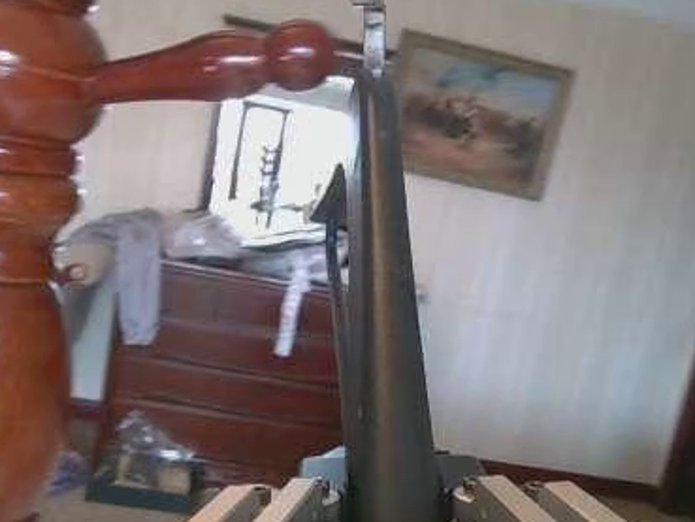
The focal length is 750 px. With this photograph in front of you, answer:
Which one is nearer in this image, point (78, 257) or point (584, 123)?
point (78, 257)

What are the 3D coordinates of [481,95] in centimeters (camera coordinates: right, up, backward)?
(61.0, 75.3, -342.7)

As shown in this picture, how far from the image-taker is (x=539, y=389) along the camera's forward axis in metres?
3.646

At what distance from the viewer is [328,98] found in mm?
3319

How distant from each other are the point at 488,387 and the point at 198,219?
1634mm

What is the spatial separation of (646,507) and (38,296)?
3.897 meters

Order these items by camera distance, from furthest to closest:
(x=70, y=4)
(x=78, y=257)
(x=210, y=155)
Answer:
(x=210, y=155), (x=78, y=257), (x=70, y=4)

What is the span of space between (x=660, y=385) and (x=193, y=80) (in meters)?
3.805

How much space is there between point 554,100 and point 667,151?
2.010 feet

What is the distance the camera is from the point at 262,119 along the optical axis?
10.878 ft

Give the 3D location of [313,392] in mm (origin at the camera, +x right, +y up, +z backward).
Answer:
(-139, -545, -3038)

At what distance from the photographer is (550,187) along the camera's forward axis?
3.522 metres

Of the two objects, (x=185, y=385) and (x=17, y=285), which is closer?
(x=17, y=285)

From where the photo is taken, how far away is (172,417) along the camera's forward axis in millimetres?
2993

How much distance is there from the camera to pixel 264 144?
10.927 ft

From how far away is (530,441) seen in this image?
3676 millimetres

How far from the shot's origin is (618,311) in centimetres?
363.2

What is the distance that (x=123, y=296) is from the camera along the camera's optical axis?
285.1 cm

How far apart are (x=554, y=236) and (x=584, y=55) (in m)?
0.838

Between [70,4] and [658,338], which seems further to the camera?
[658,338]

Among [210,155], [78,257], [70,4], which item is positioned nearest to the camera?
[70,4]

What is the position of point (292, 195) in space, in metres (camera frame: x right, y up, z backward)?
(-0.246, 0.294, -3.372)

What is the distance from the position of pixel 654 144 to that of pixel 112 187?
2521 mm
